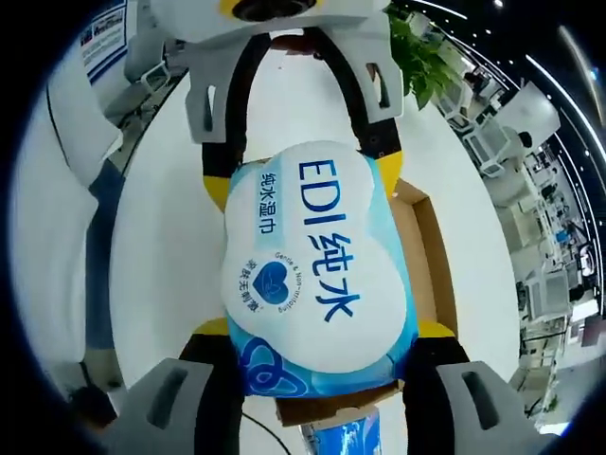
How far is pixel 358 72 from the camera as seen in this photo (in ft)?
0.267

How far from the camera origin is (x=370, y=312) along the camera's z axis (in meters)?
0.070

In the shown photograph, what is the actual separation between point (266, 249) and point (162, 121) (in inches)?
20.43

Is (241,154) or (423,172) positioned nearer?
(241,154)

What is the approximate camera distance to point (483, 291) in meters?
0.407

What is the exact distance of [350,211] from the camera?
0.292ft

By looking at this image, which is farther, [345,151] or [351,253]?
[345,151]

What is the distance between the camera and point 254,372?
0.065m

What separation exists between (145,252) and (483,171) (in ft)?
9.334

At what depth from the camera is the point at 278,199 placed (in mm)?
94

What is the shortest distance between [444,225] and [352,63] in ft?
1.577

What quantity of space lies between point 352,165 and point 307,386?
0.107m

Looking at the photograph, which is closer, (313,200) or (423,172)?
(313,200)

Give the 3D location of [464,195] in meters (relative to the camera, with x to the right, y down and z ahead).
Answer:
(0.497, -0.119, 0.529)

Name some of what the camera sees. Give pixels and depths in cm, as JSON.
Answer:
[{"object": "table", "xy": [170, 246], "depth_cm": 25.5}, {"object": "box", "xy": [431, 256], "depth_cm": 31.9}, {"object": "wipes pack", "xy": [317, 275], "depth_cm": 7.7}]

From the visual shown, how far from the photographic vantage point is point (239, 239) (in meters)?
0.087

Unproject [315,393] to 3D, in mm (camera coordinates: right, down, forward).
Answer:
(0, 66, 62)

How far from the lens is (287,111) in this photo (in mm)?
434
